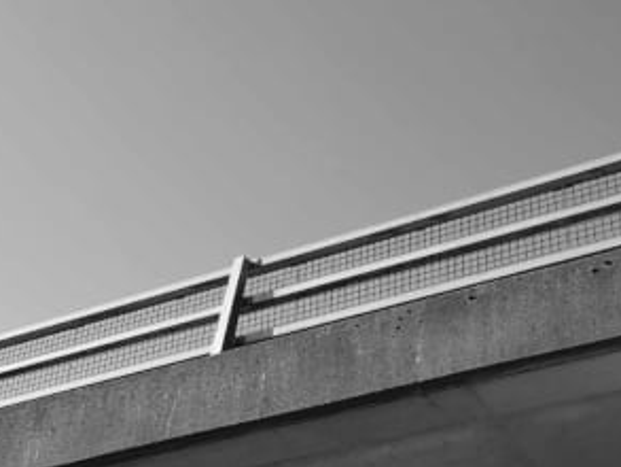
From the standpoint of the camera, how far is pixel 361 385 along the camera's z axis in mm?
7181

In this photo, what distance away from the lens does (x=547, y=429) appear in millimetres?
7364

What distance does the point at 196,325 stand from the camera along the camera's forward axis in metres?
8.39

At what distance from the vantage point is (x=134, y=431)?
7.80m

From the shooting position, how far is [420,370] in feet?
23.1

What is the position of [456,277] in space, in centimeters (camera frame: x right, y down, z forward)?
(85, 25, 748)

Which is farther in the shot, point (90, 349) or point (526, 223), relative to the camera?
point (90, 349)

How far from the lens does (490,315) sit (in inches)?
275

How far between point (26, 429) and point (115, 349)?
84cm

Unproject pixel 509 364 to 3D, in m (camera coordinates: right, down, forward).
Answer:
(1.05, 0.69, 6.79)

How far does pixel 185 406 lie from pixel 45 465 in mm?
1024

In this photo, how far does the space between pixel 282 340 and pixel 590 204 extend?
6.35ft

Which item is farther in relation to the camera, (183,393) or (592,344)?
(183,393)

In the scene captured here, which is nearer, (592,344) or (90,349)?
(592,344)

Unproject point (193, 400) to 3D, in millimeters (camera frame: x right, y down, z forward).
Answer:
(-692, 990, 7718)

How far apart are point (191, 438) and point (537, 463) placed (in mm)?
2061

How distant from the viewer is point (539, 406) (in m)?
7.18

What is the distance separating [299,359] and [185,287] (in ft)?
4.86

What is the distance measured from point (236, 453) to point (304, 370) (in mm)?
784

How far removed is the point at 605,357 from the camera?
22.0 feet

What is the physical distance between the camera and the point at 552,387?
6.99m
